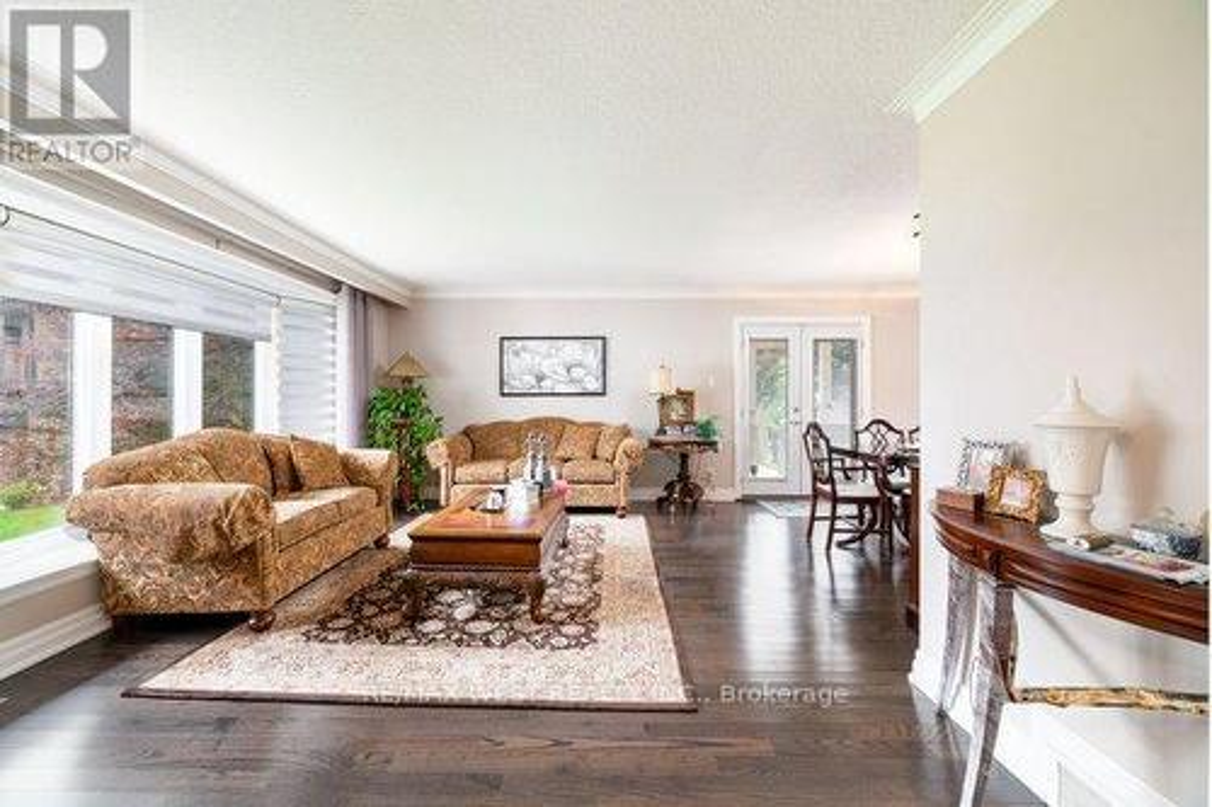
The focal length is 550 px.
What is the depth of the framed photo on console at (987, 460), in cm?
182.9
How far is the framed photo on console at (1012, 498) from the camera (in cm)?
161.4
